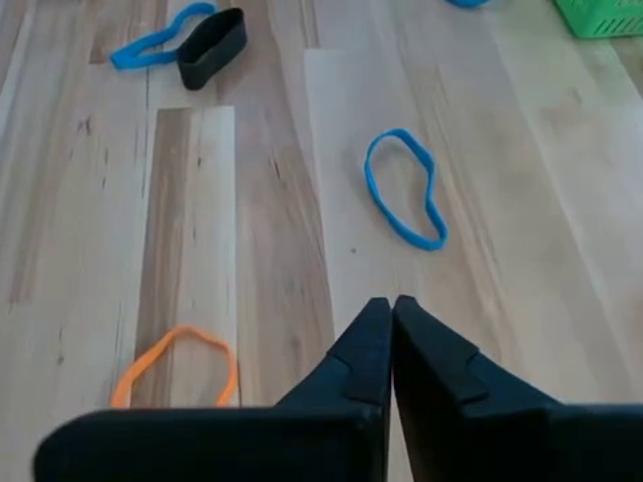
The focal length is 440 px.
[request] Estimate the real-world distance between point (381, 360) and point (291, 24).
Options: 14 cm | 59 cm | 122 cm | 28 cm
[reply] 28 cm
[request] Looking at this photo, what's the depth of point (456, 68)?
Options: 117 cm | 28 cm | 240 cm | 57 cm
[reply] 28 cm
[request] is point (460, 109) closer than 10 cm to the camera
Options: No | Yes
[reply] No
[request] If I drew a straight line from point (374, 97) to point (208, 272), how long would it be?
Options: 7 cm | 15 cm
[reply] 15 cm
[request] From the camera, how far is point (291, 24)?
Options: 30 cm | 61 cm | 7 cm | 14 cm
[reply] 30 cm
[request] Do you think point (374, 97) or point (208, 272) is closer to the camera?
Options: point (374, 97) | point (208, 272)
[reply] point (208, 272)
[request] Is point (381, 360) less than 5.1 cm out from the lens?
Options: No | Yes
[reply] No
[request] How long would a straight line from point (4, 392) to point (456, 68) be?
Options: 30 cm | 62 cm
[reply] 30 cm
